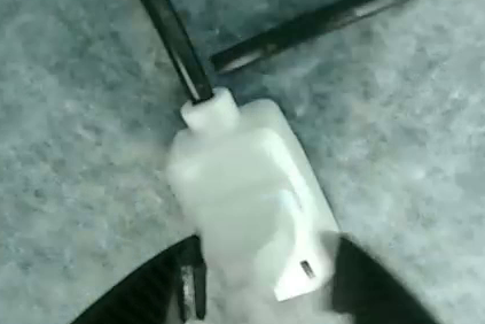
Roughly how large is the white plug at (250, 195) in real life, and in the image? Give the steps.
Physical size ~ 4.9 cm
Opposite edges: (204, 103), (300, 295)
Apparent size = sqrt((300 - 204)**2 + (295 - 103)**2) = 215 px
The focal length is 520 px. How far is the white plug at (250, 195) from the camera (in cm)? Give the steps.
Distance from the camera = focal length * physical size / apparent size = 520 * 4.9 / 215 = 11.9 cm
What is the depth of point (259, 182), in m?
0.111
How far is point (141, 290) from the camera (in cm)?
10.5
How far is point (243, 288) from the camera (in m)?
0.113
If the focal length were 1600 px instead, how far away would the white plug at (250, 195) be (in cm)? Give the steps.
Distance from the camera = focal length * physical size / apparent size = 1600 * 4.9 / 215 = 36.5 cm
